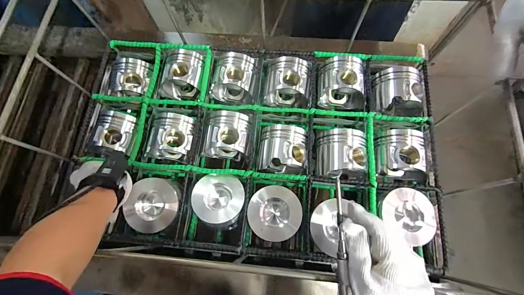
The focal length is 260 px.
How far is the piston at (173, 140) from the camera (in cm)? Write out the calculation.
Edges: (176, 112), (166, 160)
True size ≈ 11.4 cm
Size in pixels = √((176 - 166)² + (160 - 112)²) = 49 px
Depth = focal length · true size / size in pixels = 260 · 11.4 / 49 = 60.5 cm
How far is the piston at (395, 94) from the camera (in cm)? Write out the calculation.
Edges: (372, 91), (423, 91)
True size ≈ 12.4 cm
Size in pixels = 423 - 372 = 51 px
Depth = focal length · true size / size in pixels = 260 · 12.4 / 51 = 63.2 cm
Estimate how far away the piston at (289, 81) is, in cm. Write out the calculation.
Edges: (285, 55), (285, 107)
True size ≈ 12.9 cm
Size in pixels = 107 - 55 = 52 px
Depth = focal length · true size / size in pixels = 260 · 12.9 / 52 = 64.5 cm
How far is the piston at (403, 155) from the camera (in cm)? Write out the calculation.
Edges: (400, 128), (400, 179)
True size ≈ 11.4 cm
Size in pixels = 179 - 128 = 51 px
Depth = focal length · true size / size in pixels = 260 · 11.4 / 51 = 58.1 cm
